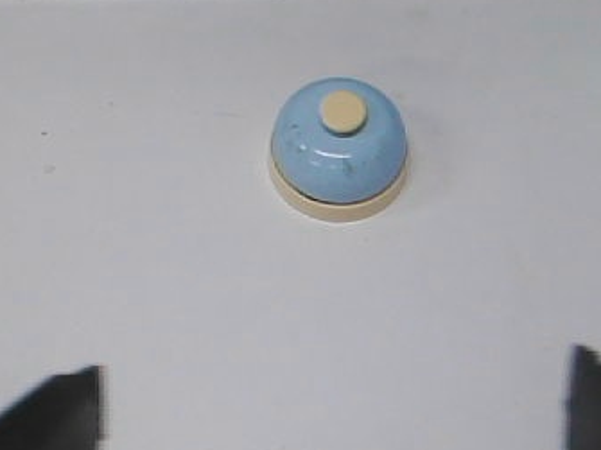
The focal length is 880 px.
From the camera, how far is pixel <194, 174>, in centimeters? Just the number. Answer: 39.8
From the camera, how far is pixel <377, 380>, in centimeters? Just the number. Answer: 35.4
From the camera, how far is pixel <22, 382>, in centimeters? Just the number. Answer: 35.2
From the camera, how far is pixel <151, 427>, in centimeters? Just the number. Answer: 34.5
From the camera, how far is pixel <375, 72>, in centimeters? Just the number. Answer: 42.7
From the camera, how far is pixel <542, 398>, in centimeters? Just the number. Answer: 35.2
